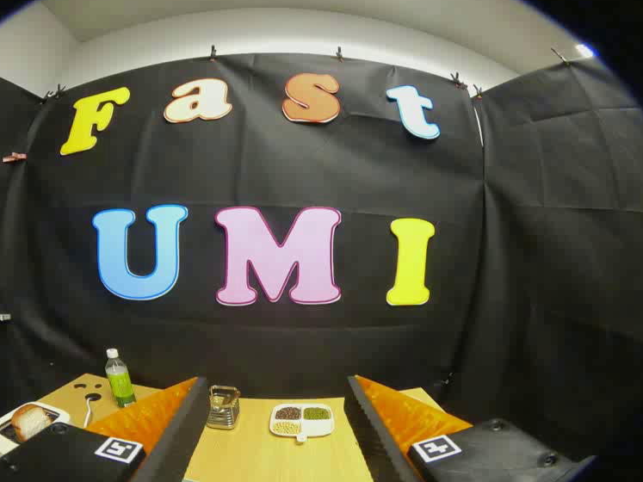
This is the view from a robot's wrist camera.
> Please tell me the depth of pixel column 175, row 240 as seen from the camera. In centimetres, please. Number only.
74
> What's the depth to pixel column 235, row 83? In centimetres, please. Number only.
81
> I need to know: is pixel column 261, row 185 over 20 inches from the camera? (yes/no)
yes
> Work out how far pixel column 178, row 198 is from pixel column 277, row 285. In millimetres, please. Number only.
420
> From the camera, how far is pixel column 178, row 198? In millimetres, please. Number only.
755
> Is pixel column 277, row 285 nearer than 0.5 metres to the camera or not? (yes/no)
no
